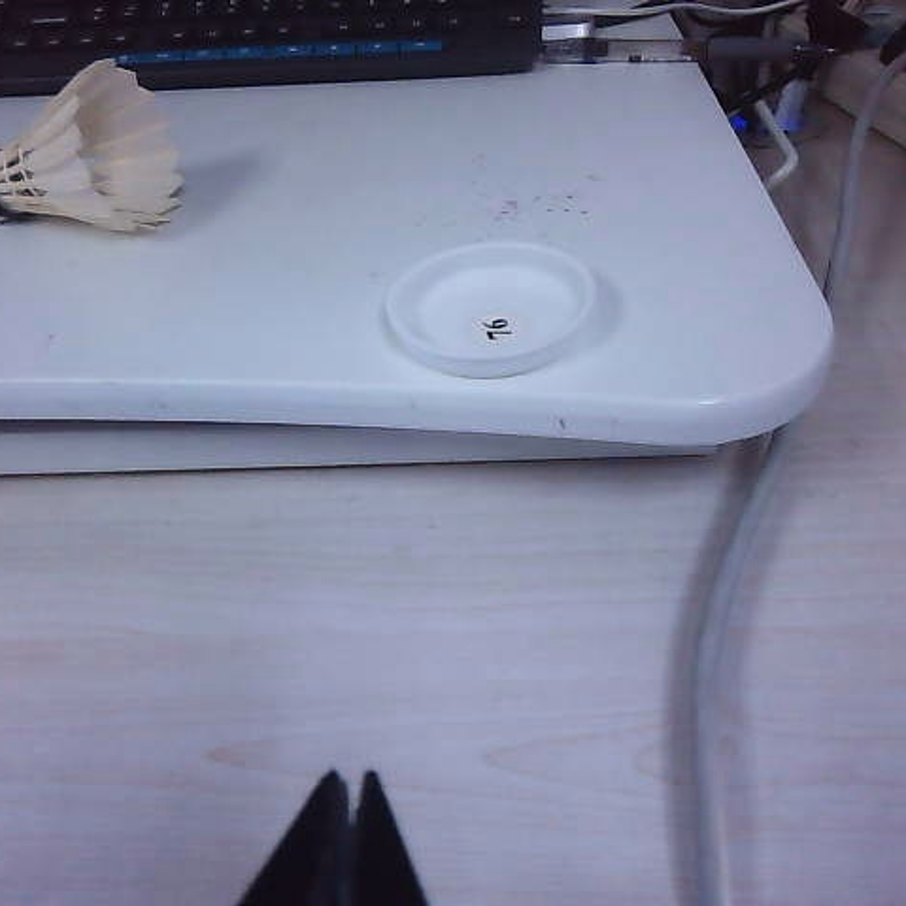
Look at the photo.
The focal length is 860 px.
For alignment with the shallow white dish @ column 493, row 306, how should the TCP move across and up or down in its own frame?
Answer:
2.3 cm to the right, 2.8 cm down.
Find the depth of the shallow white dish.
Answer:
28.9 cm.
